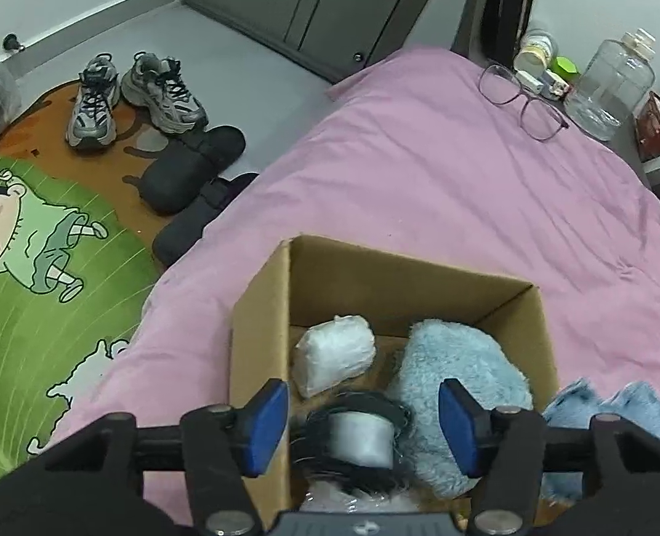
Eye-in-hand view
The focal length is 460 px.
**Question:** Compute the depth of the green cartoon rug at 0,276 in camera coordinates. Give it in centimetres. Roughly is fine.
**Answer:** 66 cm

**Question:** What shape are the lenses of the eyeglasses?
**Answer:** The lenses are rounded.

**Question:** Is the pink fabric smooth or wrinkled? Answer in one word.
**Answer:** Wrinkled

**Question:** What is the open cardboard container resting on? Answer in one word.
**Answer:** Bed

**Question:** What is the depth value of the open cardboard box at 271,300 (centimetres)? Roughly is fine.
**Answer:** 20 cm

